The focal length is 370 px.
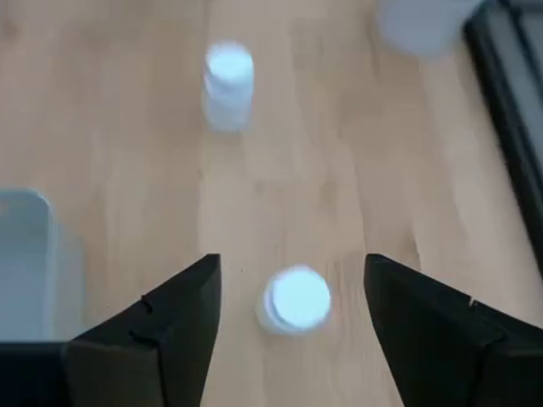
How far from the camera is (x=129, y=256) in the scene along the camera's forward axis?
0.278 metres

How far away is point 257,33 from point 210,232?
22.4cm

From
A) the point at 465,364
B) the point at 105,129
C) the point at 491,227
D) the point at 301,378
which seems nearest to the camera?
the point at 465,364

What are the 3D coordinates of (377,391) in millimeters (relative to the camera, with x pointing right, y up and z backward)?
(78, -139, -271)

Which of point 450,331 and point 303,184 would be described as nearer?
point 450,331

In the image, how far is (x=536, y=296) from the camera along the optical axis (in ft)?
1.051

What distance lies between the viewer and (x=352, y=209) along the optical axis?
1.063 ft

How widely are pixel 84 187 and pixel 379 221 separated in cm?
25.1

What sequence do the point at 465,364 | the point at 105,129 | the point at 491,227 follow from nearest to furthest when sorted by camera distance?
the point at 465,364
the point at 105,129
the point at 491,227

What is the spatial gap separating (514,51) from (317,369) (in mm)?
413

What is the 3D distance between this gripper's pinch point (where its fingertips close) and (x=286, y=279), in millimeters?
115

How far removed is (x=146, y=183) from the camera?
30.2 cm

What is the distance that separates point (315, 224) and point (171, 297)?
24.6 cm

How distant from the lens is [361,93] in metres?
0.375

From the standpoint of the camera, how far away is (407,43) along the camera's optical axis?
39.4 centimetres

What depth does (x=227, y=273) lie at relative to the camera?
0.938ft

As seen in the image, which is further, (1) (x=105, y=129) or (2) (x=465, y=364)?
(1) (x=105, y=129)

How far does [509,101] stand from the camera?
37.9 cm

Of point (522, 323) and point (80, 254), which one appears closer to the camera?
point (522, 323)

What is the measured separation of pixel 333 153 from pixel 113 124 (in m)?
0.200

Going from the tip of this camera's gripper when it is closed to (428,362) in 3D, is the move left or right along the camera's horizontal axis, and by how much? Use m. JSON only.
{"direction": "right", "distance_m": 0.025}

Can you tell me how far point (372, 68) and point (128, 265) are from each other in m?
0.310

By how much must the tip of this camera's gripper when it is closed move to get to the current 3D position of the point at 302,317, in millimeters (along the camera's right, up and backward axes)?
(12, -47, -105)

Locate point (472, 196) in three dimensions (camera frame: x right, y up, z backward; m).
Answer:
(0.188, 0.007, -0.349)

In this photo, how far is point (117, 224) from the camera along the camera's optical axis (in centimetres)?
28.6

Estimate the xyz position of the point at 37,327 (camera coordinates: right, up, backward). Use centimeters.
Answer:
(-16.5, -8.7, -24.9)

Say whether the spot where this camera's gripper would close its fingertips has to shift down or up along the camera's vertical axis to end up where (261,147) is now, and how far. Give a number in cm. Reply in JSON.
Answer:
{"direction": "up", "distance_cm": 7.0}
